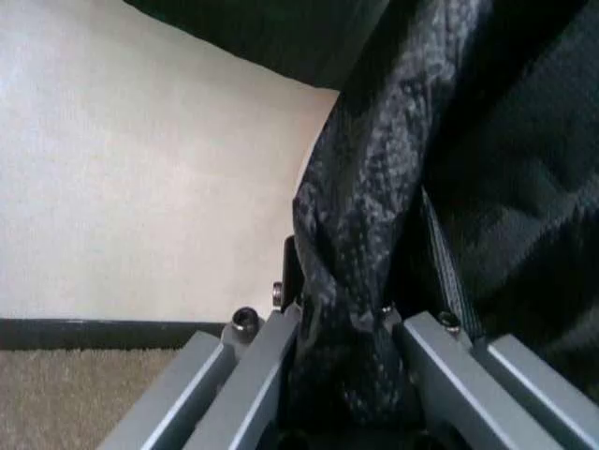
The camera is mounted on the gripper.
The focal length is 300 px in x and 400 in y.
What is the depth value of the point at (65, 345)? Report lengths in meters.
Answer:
about 0.423 meters
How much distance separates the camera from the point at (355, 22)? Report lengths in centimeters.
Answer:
about 22.9 centimeters
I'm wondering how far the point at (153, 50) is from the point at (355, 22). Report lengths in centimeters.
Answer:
about 15.9 centimeters
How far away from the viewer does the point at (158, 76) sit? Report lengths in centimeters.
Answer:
about 25.1 centimeters
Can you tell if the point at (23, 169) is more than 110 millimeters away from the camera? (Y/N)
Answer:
Y
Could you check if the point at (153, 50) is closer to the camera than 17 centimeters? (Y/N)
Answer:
N
